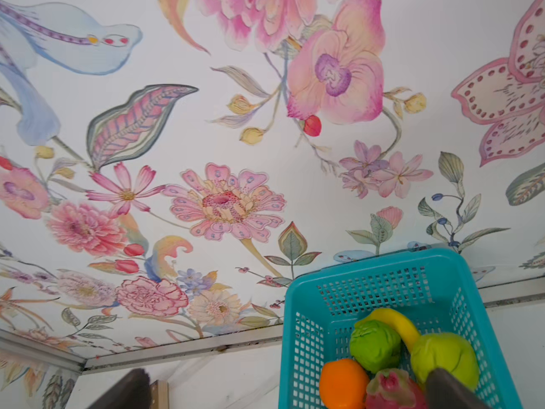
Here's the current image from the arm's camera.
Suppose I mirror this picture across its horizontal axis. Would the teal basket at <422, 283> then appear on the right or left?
right
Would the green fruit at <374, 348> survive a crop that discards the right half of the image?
no
